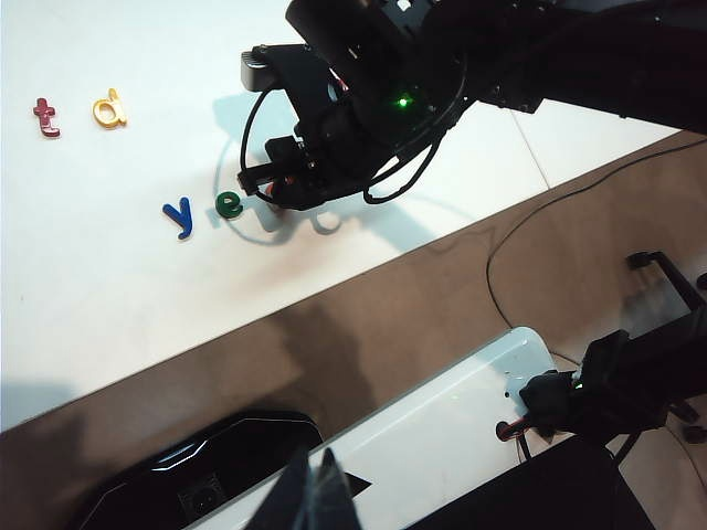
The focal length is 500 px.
Along the viewing direction, how far away is the spot at (99, 512)? Approx. 0.890m.
Along the viewing direction, how far away is the spot at (296, 23)? Approx. 0.302m.
Along the viewing direction, how far away is the spot at (658, 287)? Approx. 1.875m.
Along the viewing direction, how far away is the spot at (357, 428)? Approx. 0.464m.
Along the viewing direction, how far away is the spot at (657, 75)? Approx. 0.218m.
Along the viewing direction, how far away is the spot at (472, 304)? Approx. 1.477m.
How far does the spot at (679, 438) lie from the point of view of this shot? Approx. 1.762m.
